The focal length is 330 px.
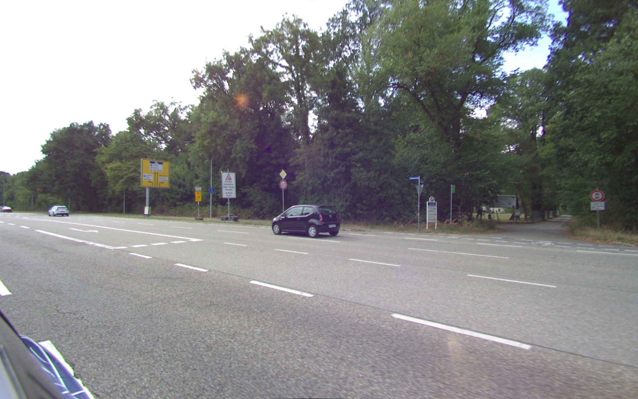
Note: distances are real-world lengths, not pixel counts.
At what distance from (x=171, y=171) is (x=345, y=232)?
35.7 metres

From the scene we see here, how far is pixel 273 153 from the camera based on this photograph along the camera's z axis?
3414 centimetres

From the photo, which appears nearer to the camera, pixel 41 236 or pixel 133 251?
pixel 133 251

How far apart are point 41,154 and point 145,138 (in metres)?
24.3

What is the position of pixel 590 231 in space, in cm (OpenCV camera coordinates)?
(1691, 194, 2026)

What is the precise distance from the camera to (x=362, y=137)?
994 inches

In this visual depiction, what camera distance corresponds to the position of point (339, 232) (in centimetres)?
1374

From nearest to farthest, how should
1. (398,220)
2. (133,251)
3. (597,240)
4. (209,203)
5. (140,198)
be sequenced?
1. (133,251)
2. (597,240)
3. (398,220)
4. (209,203)
5. (140,198)

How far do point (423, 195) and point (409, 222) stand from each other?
2.87m

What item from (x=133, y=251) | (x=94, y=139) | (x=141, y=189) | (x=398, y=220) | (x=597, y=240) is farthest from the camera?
(x=94, y=139)

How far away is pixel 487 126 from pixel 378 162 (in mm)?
9366

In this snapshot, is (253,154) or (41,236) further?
(253,154)

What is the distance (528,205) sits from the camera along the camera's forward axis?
60668 millimetres

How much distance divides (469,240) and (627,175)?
13355mm

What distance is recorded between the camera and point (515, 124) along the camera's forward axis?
2277 inches

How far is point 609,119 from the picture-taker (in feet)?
49.1

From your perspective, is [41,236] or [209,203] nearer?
[41,236]

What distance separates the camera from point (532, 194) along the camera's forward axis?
5328 cm

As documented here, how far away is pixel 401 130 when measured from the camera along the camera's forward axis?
36.1 metres

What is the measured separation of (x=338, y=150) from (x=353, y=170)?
132 inches

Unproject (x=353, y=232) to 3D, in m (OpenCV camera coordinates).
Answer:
(1.67, 1.41, 14.14)

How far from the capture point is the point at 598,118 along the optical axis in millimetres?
14382

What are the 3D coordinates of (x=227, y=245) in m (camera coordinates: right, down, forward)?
(-3.22, 1.68, 12.26)
